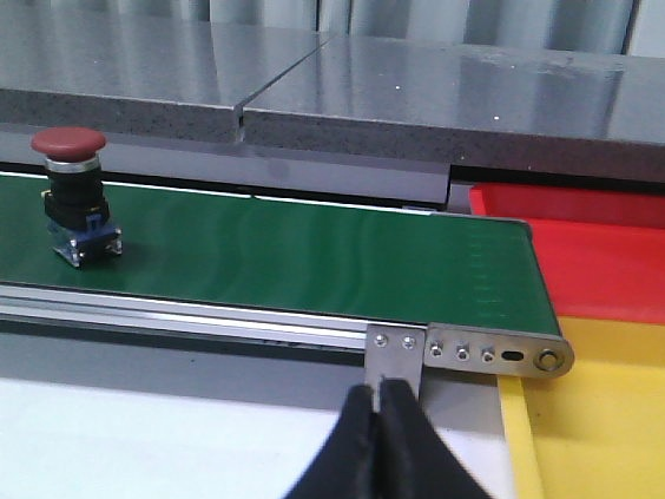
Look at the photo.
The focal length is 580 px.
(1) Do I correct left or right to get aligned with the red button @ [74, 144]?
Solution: left
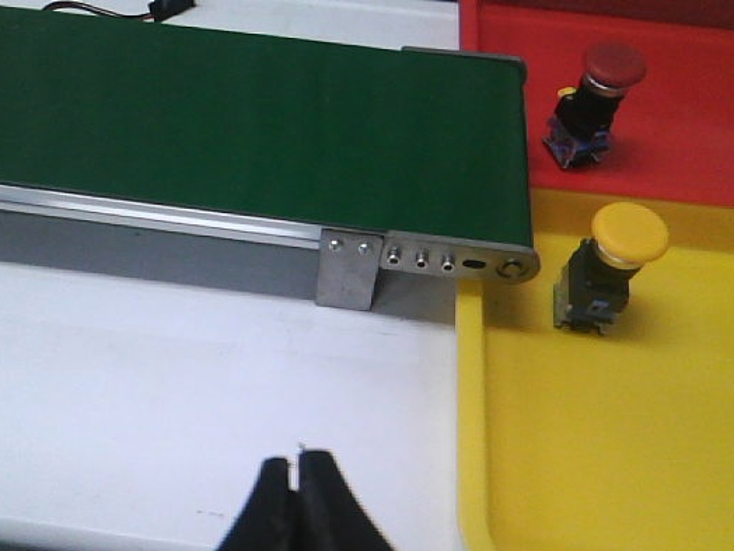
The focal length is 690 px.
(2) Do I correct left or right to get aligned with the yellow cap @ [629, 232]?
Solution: right
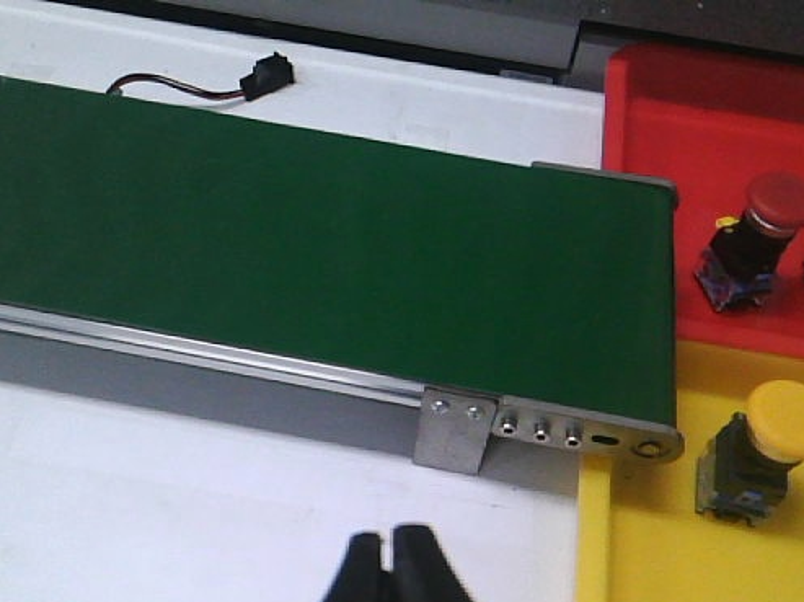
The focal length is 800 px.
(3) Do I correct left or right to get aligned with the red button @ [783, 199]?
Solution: right
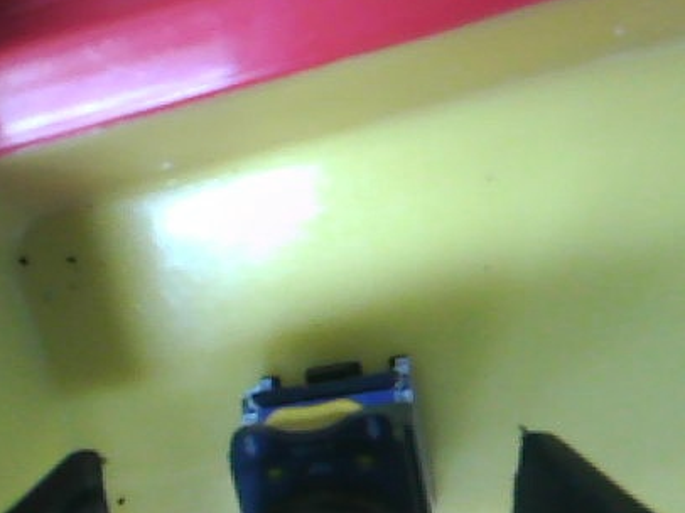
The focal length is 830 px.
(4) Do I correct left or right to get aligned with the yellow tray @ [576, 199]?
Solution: right
